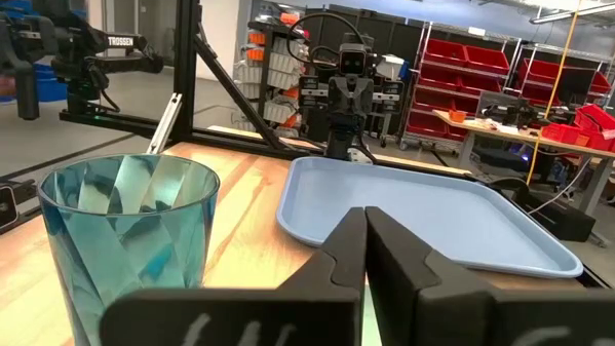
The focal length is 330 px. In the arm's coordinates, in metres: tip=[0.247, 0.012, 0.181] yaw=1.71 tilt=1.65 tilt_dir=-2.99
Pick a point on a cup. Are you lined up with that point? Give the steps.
Cup: at (128, 202)
Going straight down, the gripper lands: below the picture
Offset right in the picture ≈ -0.134 m
Offset up in the picture ≈ 0.100 m
Picture right, in the arm's axes = (cos(yaw), sin(yaw)) = (cos(1.71), sin(1.71)) = (-0.139, 0.990)
Picture up, in the arm's axes = (-sin(yaw), cos(yaw)) = (-0.990, -0.139)
Move = offset right * picture right + offset up * picture up = -0.134 * (-0.139, 0.990) + 0.100 * (-0.990, -0.139) = (-0.080, -0.147) m
New position = tip + move = (0.247, 0.012) + (-0.080, -0.147) = (0.167, -0.135) m
Distance to move = sqrt((-0.080)^2 + (-0.147)^2) = 0.167 m
Lined up (within 0.02 m)? 0.167 >= 0.02, so no
